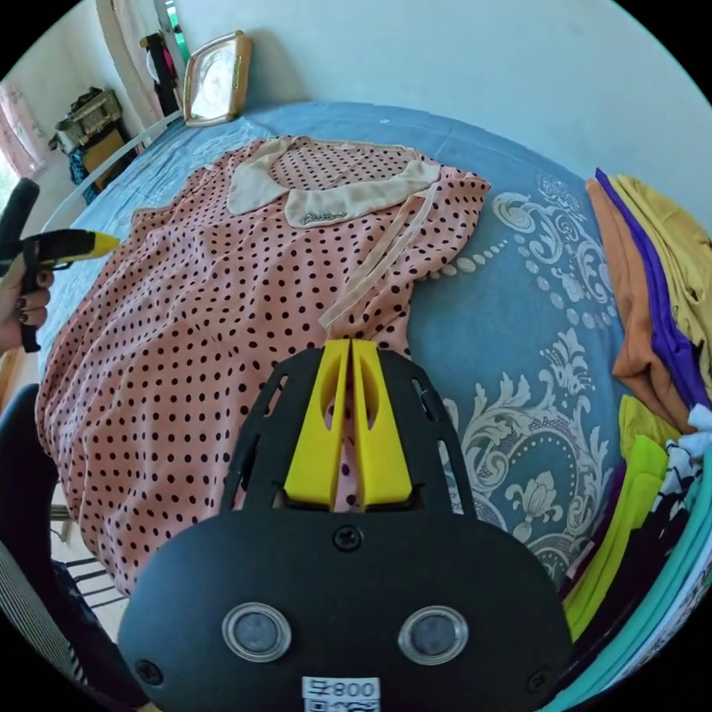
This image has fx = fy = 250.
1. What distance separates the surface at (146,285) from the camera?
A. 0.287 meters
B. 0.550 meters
A
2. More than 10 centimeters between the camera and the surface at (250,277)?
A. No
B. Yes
B
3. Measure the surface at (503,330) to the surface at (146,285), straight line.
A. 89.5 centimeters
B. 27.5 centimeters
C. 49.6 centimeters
C
